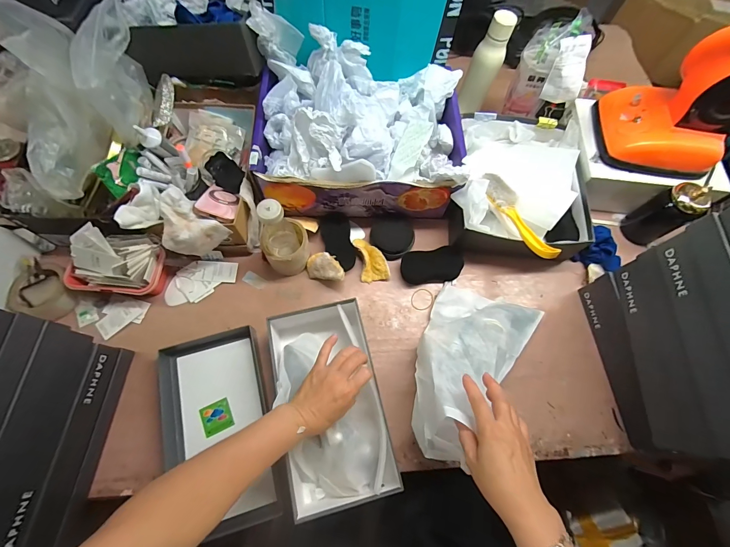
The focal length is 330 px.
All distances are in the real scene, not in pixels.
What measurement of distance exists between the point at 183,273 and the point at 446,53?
2.281 ft

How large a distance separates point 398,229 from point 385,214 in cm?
4.4

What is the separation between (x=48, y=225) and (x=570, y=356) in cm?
104.3

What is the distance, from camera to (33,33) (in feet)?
1.555

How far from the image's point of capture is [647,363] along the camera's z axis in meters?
0.505

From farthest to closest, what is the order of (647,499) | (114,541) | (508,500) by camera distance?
(647,499), (508,500), (114,541)

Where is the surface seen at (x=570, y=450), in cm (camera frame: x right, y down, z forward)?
(35.7, 30.8, 56.7)

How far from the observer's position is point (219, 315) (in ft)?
2.087

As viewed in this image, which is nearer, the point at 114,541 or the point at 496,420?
the point at 114,541

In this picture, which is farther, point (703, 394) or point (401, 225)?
point (401, 225)

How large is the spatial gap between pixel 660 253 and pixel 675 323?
0.353ft

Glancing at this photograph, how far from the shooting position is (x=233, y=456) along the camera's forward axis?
35.0 centimetres

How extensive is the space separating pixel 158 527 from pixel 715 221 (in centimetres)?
70.5

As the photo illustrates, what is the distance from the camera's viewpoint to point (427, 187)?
2.001ft

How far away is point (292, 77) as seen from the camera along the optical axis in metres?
0.651

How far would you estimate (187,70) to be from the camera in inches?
26.42

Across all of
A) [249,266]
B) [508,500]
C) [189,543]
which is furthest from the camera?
[249,266]

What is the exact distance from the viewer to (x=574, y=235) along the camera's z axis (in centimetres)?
66.6

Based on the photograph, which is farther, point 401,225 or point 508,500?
point 401,225

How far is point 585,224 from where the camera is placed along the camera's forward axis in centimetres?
64.6

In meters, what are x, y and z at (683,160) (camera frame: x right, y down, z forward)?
(0.619, -0.220, 0.633)

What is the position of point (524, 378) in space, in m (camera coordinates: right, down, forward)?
(0.298, 0.196, 0.608)

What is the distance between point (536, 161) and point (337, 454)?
717mm
